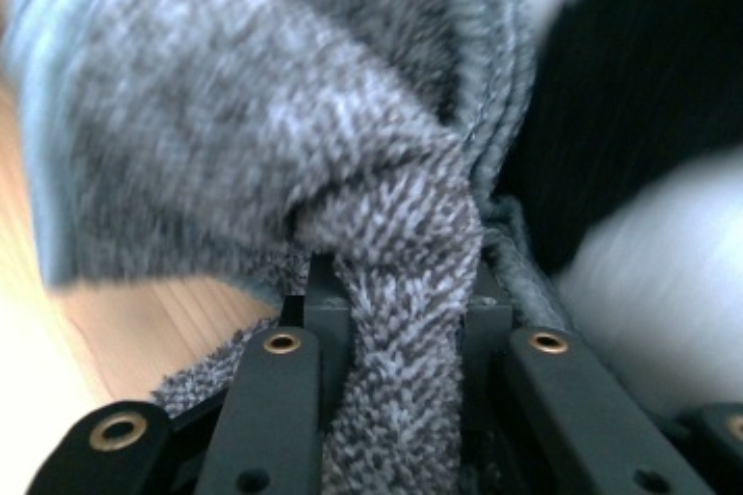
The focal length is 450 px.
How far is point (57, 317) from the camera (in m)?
0.121
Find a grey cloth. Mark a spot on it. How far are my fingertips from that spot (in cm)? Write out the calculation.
Where the fingertips would meet: at (386, 280), depth ≈ 11.2 cm
Grey cloth: at (259, 129), depth ≈ 7.7 cm
Ahead = object depth - fingertip depth = 7.7 - 11.2 = -3.5 cm
Right of the fingertips ≈ -2.4 cm
Down from the fingertips ≈ -2.8 cm
Distance = sqrt(ahead^2 + right^2 + down^2) = sqrt((-3.5)^2 + (-2.4)^2 + (-2.8)^2) = 5.1 cm
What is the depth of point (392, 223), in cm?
7.7
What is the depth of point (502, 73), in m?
0.092
